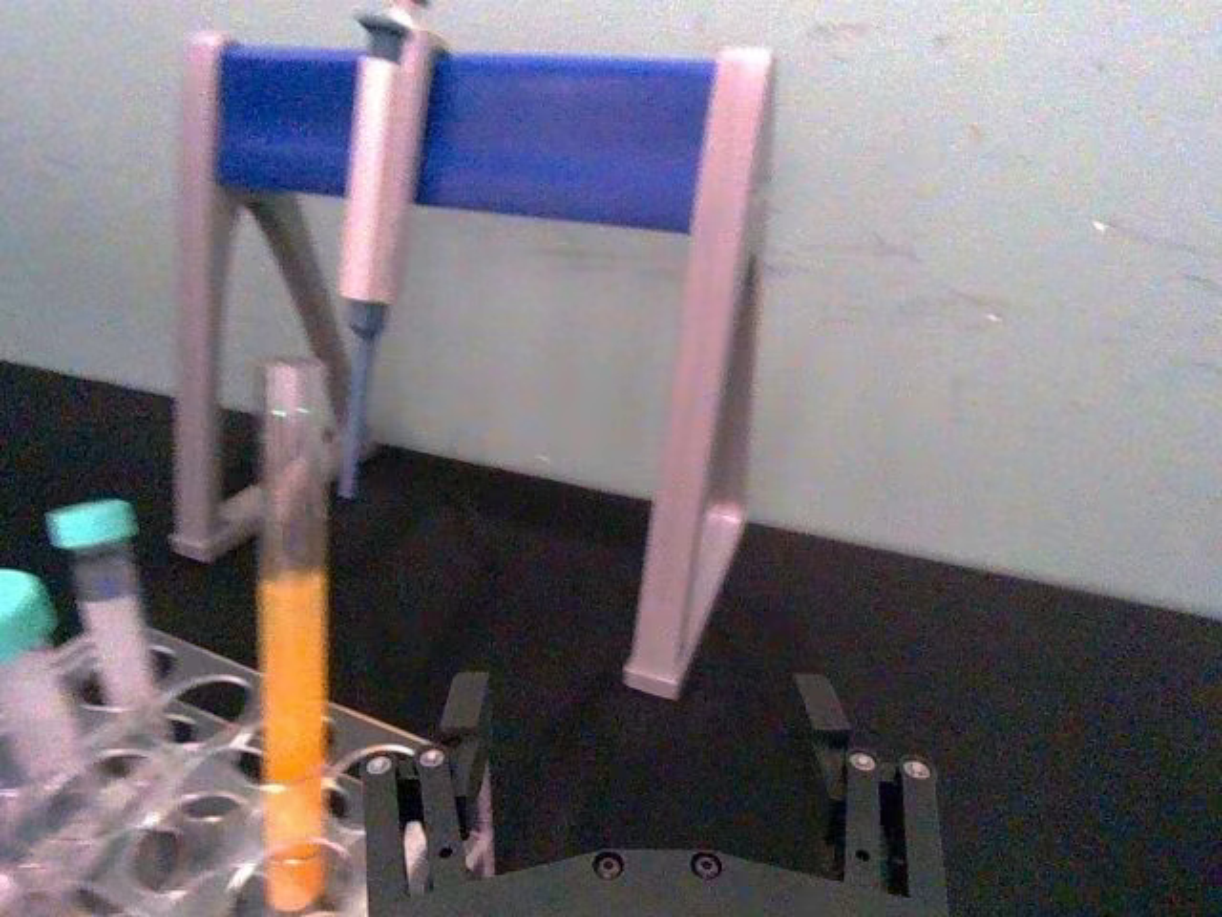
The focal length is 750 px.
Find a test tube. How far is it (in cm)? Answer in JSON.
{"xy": [294, 383], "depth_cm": 21.1}
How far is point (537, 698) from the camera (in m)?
0.350
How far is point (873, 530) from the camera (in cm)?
47.5
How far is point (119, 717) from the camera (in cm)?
25.3
